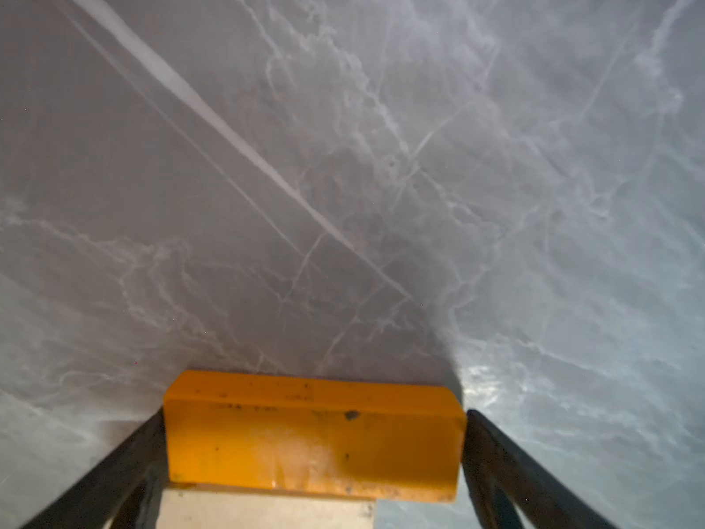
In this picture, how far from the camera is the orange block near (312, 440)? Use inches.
3.4
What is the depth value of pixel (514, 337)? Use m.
0.098
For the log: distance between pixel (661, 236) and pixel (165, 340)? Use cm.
15.1
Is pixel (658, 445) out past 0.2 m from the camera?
no
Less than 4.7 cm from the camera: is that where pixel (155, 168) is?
no
